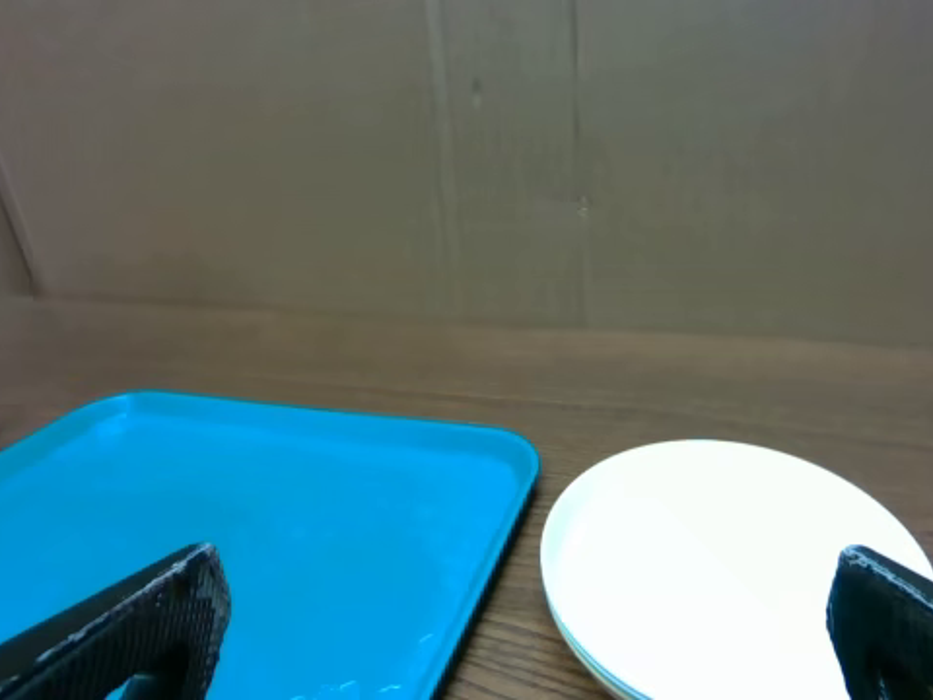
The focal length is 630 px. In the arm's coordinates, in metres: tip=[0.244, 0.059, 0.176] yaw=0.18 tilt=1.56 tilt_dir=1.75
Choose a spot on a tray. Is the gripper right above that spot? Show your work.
Tray: pixel (259, 506)
Where the gripper would land: below the picture
Offset right in the picture ~ -0.191 m
Offset up in the picture ~ 0.260 m
Picture right, in the arm's axes = (cos(yaw), sin(yaw)) = (cos(0.18), sin(0.18)) = (0.984, 0.179)
Picture up, in the arm's axes = (-sin(yaw), cos(yaw)) = (-0.179, 0.984)
Move = offset right * picture right + offset up * picture up = -0.191 * (0.984, 0.179) + 0.260 * (-0.179, 0.984) = (-0.234, 0.222) m
Target = tip + move = (0.244, 0.059) + (-0.234, 0.222) = (0.010, 0.281) m
Distance to move = sqrt((-0.234)**2 + 0.222**2) = 0.323 m
Lined up (within 0.02 m)? 0.323 >= 0.02, so no
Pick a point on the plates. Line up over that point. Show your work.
Plates: pixel (727, 555)
Where the gripper would land: below the picture
Offset right in the picture ~ 0.096 m
Offset up in the picture ~ 0.187 m
Picture right, in the arm's axes = (cos(yaw), sin(yaw)) = (cos(0.18), sin(0.18)) = (0.984, 0.179)
Picture up, in the arm's axes = (-sin(yaw), cos(yaw)) = (-0.179, 0.984)
Move = offset right * picture right + offset up * picture up = 0.096 * (0.984, 0.179) + 0.187 * (-0.179, 0.984) = (0.061, 0.201) m
Target = tip + move = (0.244, 0.059) + (0.061, 0.201) = (0.305, 0.260) m
Distance to move = sqrt(0.061**2 + 0.201**2) = 0.210 m
Lined up to begin with (within 0.02 m)? 0.210 >= 0.02, so no
